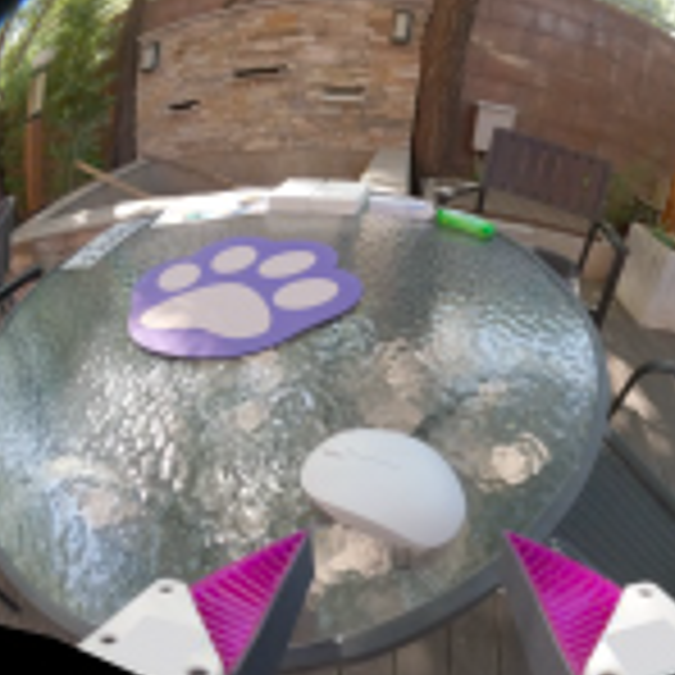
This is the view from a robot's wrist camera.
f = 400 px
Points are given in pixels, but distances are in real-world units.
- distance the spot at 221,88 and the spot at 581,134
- 319 cm.
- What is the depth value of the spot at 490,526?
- 21 cm.
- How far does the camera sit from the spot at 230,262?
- 48 cm.
